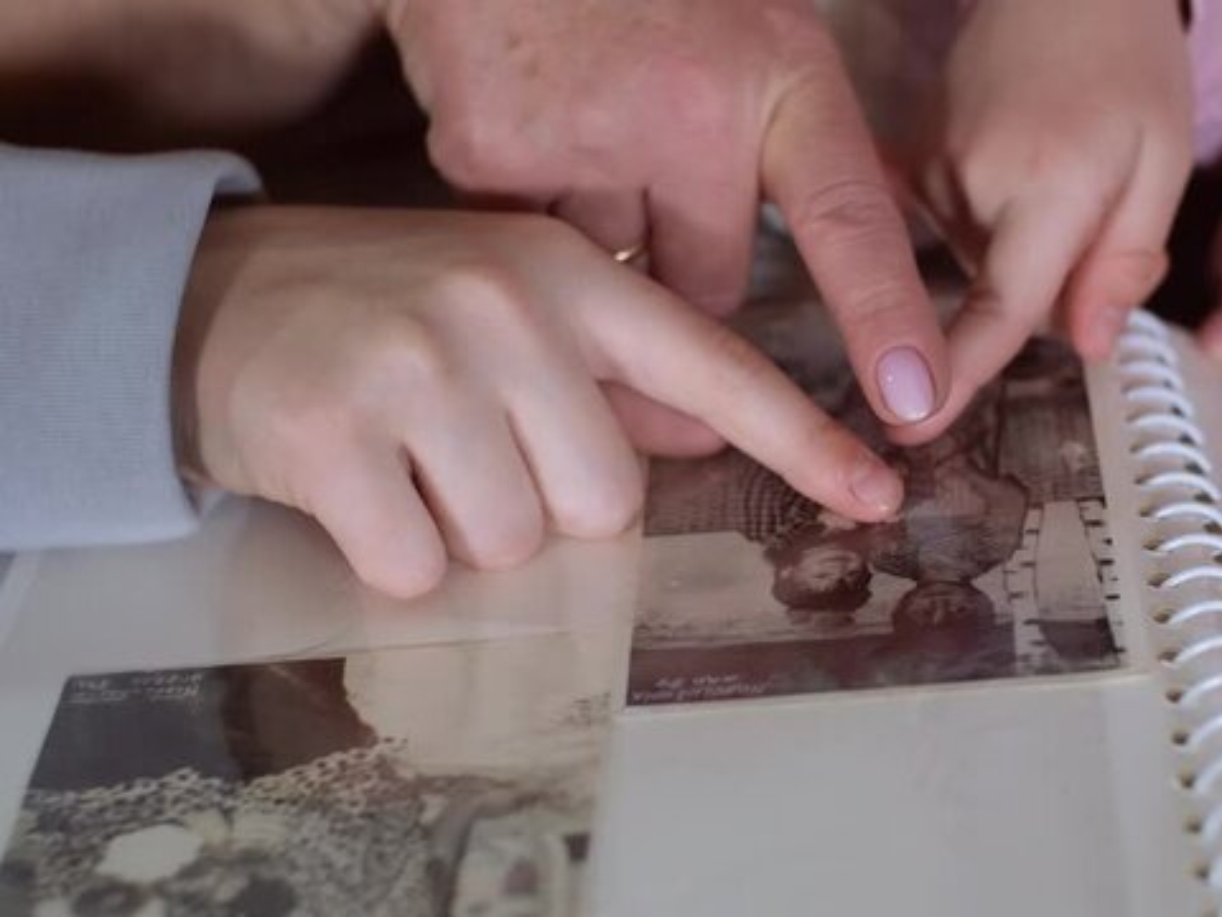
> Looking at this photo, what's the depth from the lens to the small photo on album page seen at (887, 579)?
48.3 cm
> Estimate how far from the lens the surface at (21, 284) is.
48.2 cm
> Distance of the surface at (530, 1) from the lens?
51.5 cm
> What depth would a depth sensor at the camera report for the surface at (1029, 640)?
46.6 cm
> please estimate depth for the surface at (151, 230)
48.6 cm
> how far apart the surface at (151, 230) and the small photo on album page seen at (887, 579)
14.7 cm
